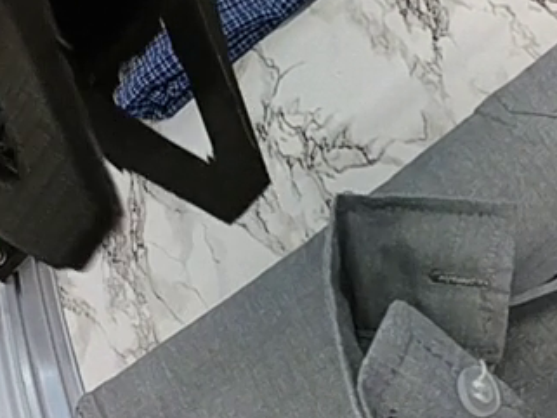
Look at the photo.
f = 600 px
nearer of point x=151, y=332 and point x=398, y=169 - point x=398, y=169
point x=30, y=134 depth - 3.3 inches
point x=35, y=250 z-depth - 3.5 inches
point x=516, y=347 depth - 8.7 inches
deeper of point x=141, y=403 and point x=511, y=380 - point x=141, y=403
Euclidean distance point x=151, y=332 to point x=398, y=169 - 6.6 inches
